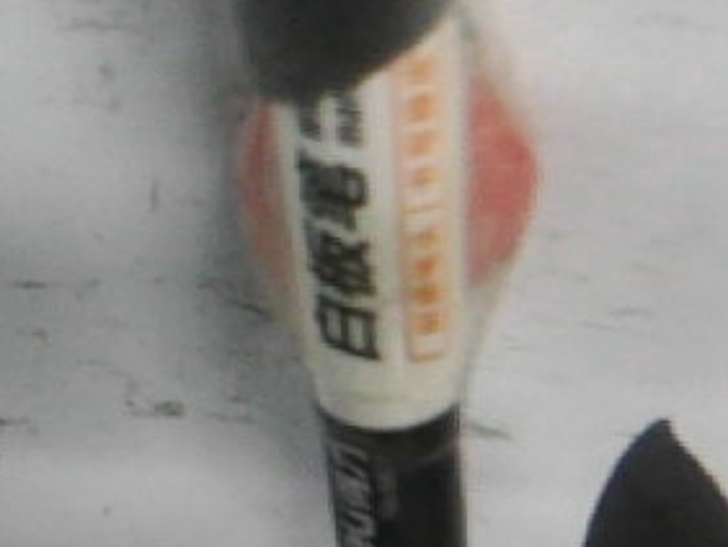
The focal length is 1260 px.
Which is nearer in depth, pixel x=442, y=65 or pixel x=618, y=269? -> pixel x=442, y=65
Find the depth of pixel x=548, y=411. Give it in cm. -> about 15.5 centimetres
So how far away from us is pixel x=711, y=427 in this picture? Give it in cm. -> about 15.6 centimetres
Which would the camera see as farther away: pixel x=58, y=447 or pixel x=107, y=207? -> pixel x=58, y=447
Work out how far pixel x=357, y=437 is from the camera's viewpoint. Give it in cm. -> about 12.5 centimetres
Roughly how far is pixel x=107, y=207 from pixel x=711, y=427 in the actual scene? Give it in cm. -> about 7.6 centimetres
